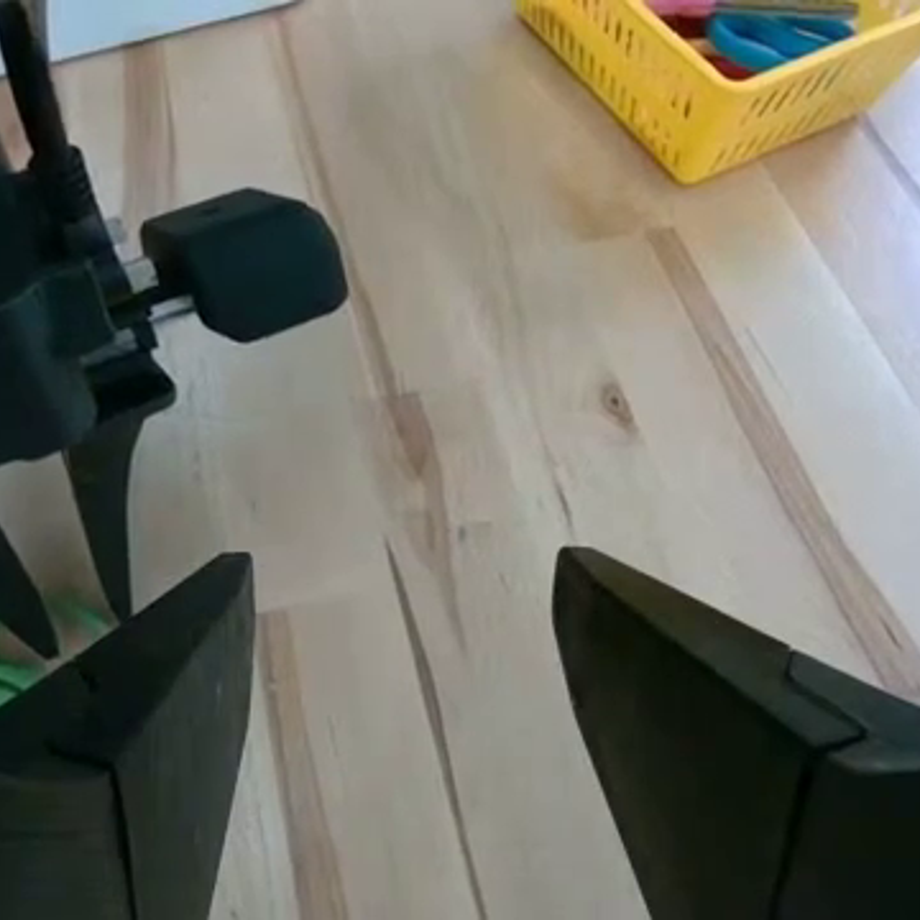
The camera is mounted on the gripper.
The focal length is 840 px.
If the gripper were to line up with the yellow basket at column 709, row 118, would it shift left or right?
right
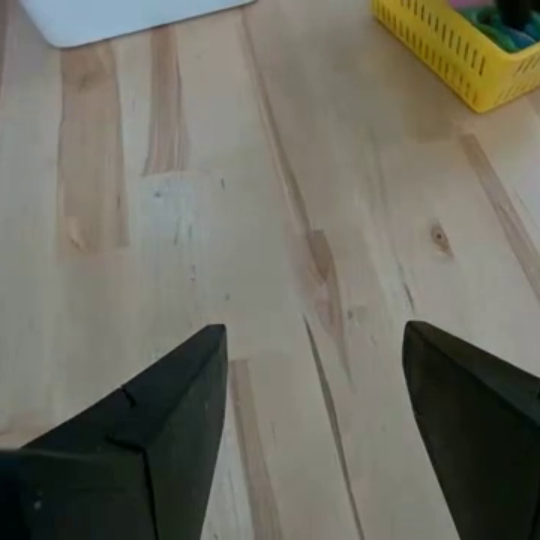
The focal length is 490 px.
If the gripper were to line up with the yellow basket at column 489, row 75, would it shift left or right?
right
